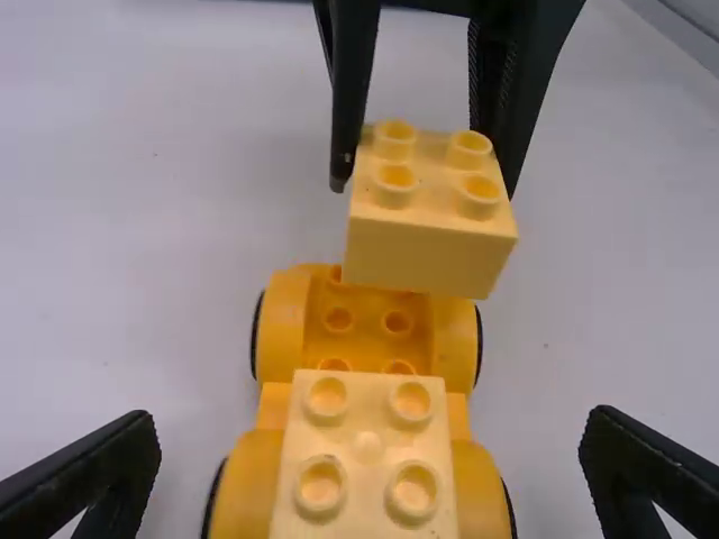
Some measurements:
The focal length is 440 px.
[request] Tell me the distance from the viewpoint to the pale yellow studded block located at column 367, row 474.
[reply] 7.9 centimetres
